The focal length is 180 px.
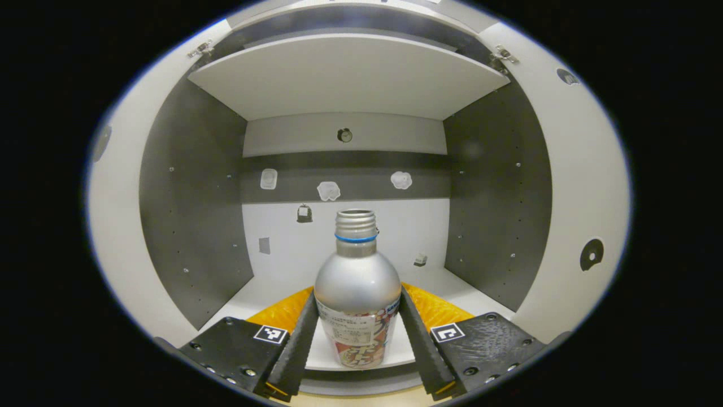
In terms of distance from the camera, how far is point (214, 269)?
0.21 meters

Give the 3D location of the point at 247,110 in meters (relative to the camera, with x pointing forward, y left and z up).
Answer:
(0.270, 0.238, 0.230)

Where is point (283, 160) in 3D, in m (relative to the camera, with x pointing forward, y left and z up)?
(0.342, 0.161, 0.111)

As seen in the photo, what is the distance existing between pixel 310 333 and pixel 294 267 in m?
0.30

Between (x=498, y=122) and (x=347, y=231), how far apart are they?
31.7 cm

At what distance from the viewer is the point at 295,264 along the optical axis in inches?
14.23

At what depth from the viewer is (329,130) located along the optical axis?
1.152ft

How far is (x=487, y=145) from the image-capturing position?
0.822ft

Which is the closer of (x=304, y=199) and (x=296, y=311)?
(x=296, y=311)

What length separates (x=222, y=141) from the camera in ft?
0.78

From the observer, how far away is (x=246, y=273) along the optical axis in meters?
0.32

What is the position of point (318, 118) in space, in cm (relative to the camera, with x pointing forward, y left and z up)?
(34.6, 9.2, 22.1)

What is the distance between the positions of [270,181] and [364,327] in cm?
34.7

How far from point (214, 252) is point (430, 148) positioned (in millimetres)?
508

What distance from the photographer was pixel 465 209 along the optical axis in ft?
1.11

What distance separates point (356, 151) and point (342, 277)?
31.9cm

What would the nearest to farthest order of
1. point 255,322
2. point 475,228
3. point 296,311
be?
point 255,322, point 296,311, point 475,228

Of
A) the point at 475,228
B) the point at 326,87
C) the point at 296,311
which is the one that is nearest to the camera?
the point at 296,311

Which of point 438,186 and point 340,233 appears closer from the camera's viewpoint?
point 340,233

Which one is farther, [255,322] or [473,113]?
[473,113]

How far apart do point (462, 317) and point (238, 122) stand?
47.6 cm

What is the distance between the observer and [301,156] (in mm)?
347

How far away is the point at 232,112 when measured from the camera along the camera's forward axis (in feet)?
0.81
